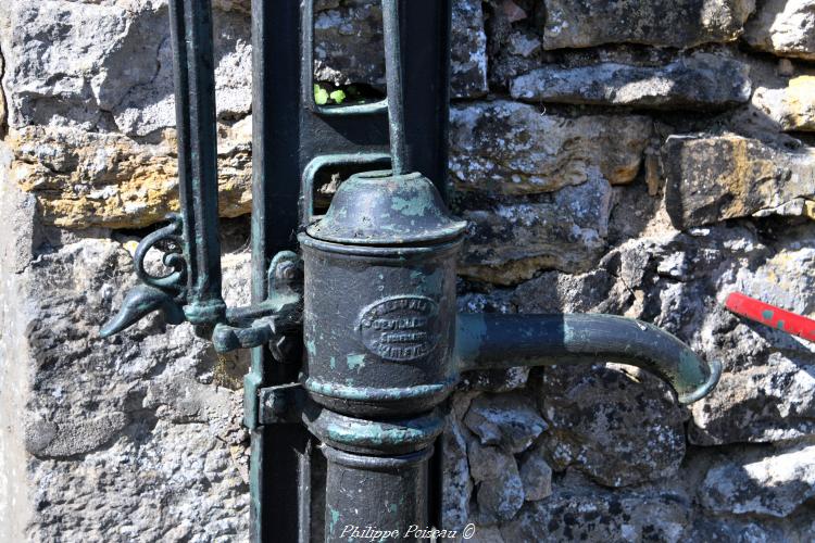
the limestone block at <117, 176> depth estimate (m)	1.58
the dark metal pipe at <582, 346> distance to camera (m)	1.61
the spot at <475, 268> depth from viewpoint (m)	1.72
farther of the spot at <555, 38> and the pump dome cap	spot at <555, 38>
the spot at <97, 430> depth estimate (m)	1.62
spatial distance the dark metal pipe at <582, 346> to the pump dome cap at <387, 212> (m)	0.32
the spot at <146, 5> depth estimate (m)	1.56
